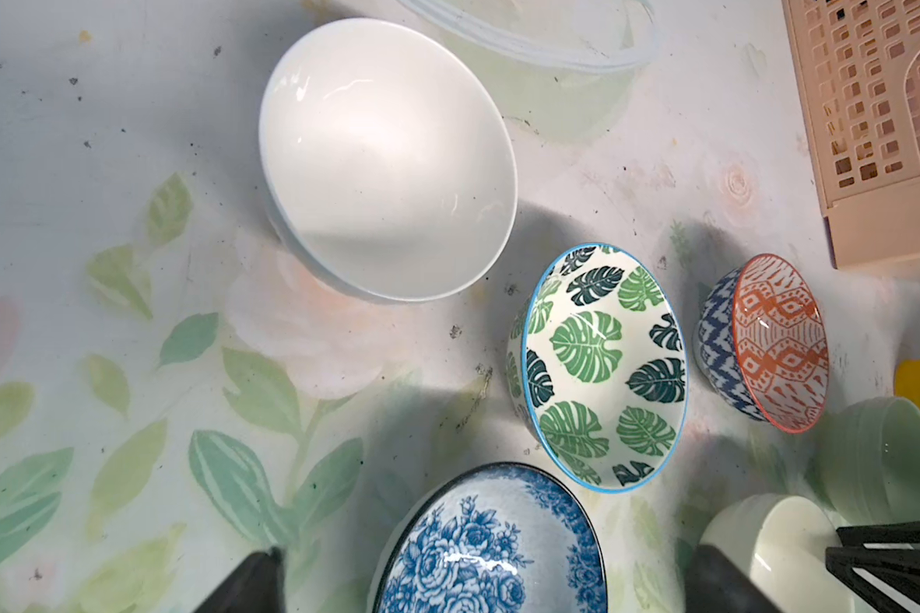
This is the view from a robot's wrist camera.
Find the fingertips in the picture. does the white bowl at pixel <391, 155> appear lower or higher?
higher

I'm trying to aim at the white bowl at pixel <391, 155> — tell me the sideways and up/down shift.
left 4.8 centimeters / up 0.9 centimeters

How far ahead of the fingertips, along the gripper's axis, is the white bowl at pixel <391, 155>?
20.3 centimeters

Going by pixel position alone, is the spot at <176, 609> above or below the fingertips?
below

